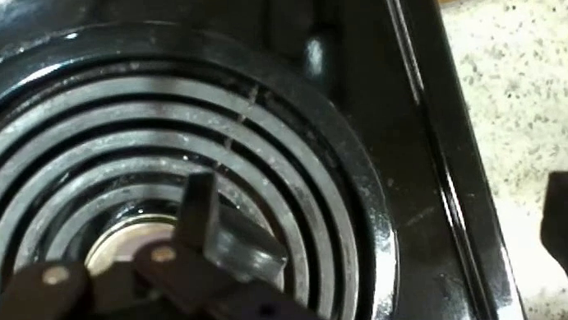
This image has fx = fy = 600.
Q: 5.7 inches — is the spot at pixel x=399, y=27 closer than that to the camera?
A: no
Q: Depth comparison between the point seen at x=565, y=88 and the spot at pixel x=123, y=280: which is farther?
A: the point seen at x=565, y=88
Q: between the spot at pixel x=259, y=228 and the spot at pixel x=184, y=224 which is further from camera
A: the spot at pixel x=259, y=228
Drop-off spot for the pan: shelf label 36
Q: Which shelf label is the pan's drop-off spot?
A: The pan's drop-off spot is shelf label 36.
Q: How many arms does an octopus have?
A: An octopus has eight arms.
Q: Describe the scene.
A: A close view looks down on a black stove with a grey spiral coil burner. Dark gripper parts reach in from the bottom edge. A pale speckled surface is visible to the right of the stove.
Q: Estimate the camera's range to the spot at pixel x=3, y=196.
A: 10.2 inches
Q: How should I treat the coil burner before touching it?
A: Make sure it's cool first.
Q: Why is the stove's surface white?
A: The stove's surface is actually glossy black, not white.
